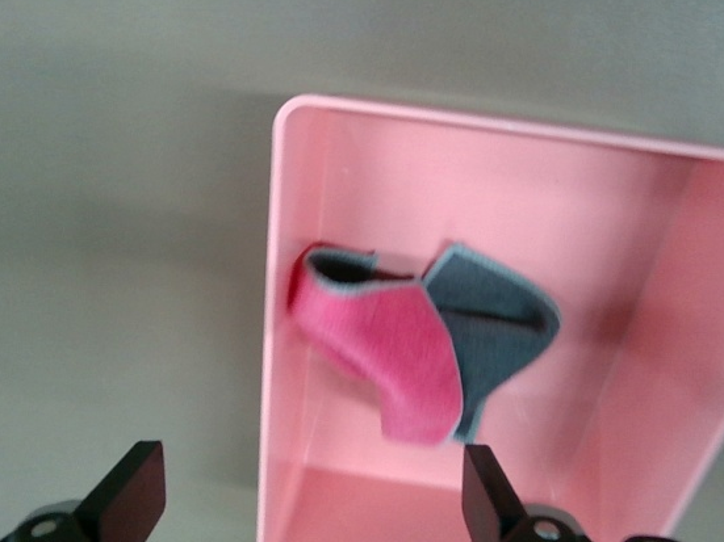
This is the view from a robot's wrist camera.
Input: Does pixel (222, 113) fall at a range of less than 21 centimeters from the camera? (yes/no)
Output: no
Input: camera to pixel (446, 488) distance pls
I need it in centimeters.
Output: Around 42.5 centimeters.
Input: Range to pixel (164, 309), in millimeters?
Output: 375 millimeters from the camera.
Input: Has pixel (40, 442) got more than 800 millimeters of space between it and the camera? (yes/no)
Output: no
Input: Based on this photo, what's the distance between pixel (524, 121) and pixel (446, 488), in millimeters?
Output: It's about 299 millimeters.
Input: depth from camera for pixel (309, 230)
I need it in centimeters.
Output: Looks like 30.6 centimeters.
